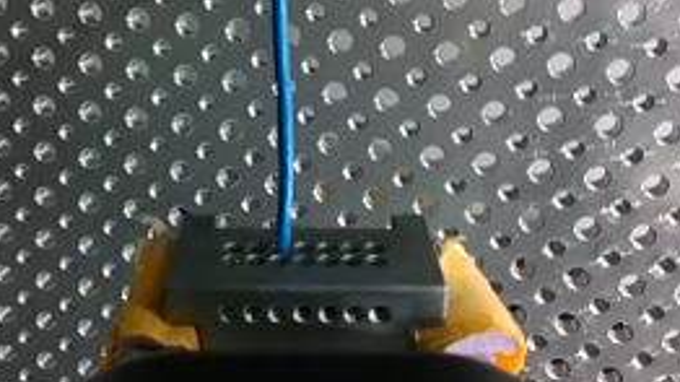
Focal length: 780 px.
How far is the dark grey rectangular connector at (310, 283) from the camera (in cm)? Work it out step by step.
Real size: about 4.4 cm
Endpoints: (167, 283), (442, 283)
Size in pixels = 442 - 167 = 275 px
Distance from the camera = focal length * real size / size in pixels = 780 * 4.4 / 275 = 12.5 cm
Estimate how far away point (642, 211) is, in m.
0.291
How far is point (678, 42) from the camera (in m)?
0.272
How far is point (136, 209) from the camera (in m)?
0.332
